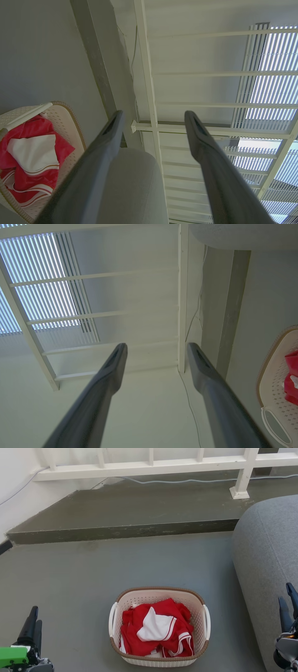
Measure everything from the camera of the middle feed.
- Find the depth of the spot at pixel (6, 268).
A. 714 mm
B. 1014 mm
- A. 714 mm
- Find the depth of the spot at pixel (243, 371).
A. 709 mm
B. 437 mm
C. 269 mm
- A. 709 mm
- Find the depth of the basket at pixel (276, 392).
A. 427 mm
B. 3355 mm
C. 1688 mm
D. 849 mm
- A. 427 mm
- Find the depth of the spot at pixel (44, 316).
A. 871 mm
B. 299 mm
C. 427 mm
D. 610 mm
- A. 871 mm
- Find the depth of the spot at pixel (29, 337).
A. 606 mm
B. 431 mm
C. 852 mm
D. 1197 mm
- C. 852 mm
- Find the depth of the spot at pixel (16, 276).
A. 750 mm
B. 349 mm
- A. 750 mm
